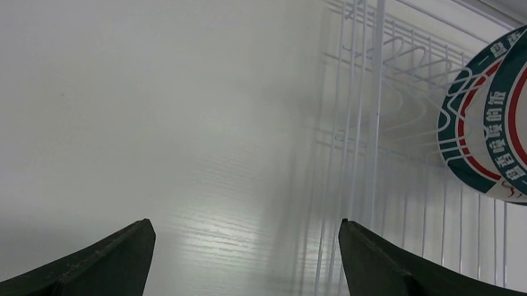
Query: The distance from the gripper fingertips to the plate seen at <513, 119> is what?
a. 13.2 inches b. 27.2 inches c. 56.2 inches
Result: a
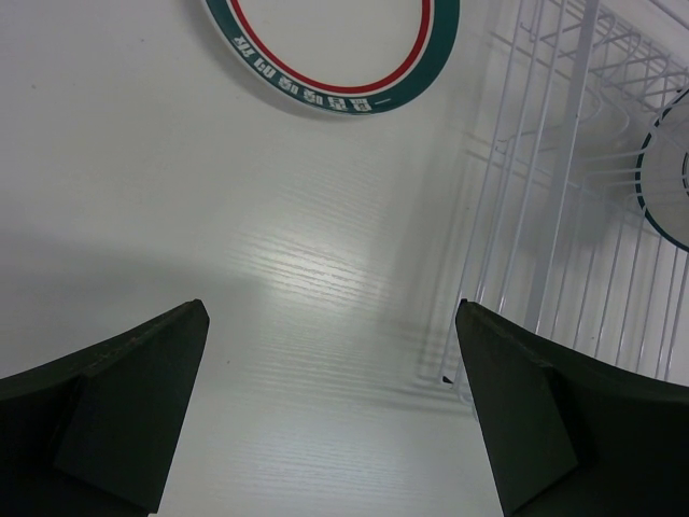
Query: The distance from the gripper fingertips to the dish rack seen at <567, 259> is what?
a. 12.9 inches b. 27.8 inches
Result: a
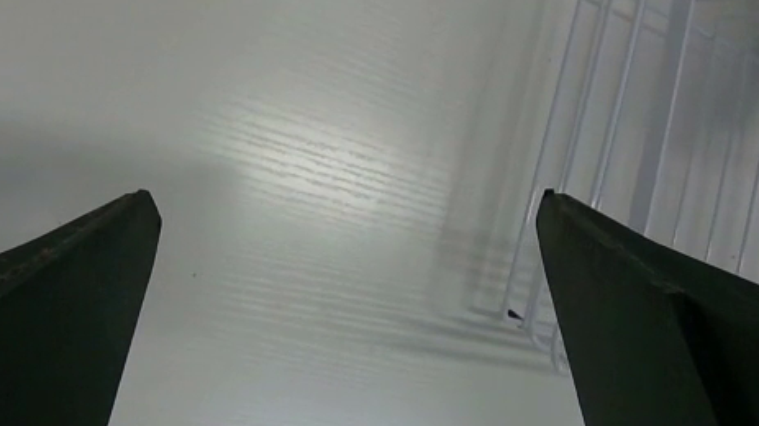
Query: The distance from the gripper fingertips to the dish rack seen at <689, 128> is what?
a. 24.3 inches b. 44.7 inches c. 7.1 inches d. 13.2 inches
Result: d
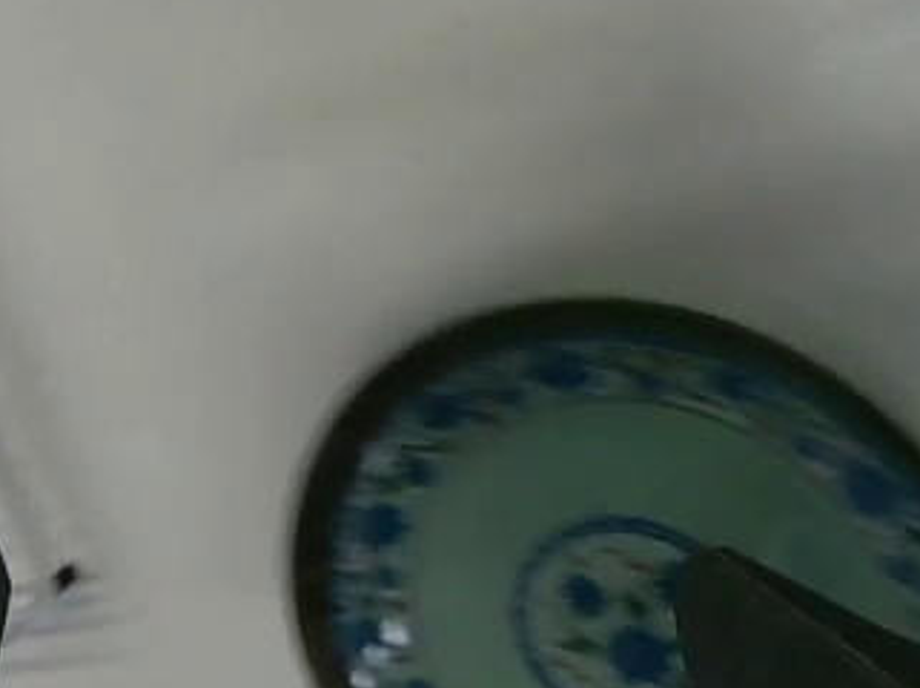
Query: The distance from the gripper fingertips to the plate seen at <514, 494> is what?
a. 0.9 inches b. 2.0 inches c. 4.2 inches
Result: c
